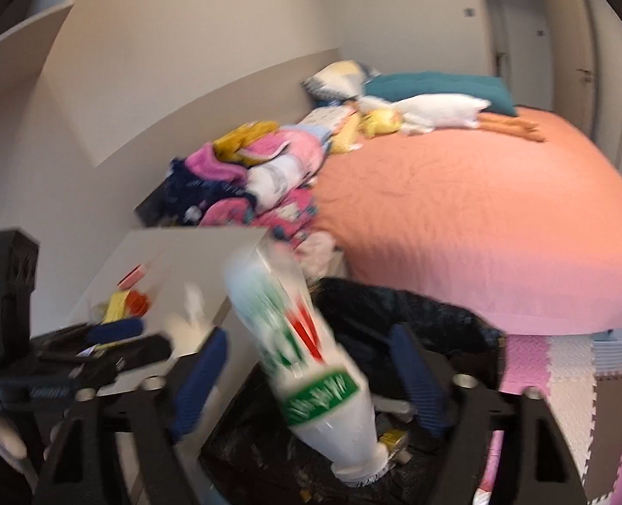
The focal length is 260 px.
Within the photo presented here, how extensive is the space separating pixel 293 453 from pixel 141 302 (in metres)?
0.393

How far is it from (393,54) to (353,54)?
15.72 inches

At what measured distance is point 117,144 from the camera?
54.4 centimetres

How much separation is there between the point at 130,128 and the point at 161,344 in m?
0.743

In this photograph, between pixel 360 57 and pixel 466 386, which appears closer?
pixel 466 386

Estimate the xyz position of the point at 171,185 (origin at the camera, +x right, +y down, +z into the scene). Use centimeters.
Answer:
(-39.2, -19.2, 65.0)

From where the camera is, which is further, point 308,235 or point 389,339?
point 308,235

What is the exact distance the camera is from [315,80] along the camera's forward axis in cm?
147.5

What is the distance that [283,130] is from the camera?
3.139 ft

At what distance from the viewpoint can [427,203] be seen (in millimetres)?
794

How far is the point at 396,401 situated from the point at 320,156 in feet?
2.996

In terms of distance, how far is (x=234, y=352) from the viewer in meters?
0.356

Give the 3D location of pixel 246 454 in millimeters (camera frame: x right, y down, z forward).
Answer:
(-98, 303, 301)

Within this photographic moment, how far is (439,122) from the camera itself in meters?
1.142

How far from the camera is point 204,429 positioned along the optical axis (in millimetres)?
287

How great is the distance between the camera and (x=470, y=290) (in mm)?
684

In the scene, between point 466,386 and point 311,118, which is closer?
point 466,386

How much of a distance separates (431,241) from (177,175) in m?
0.738

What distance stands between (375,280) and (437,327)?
1.544 ft

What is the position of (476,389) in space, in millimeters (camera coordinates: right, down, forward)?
(58, 47, 69)

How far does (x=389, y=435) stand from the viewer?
0.340 meters

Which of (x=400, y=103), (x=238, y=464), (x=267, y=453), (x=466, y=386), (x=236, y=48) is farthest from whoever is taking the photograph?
(x=400, y=103)

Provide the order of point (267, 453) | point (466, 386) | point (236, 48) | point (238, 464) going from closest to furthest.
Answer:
point (466, 386) < point (238, 464) < point (267, 453) < point (236, 48)
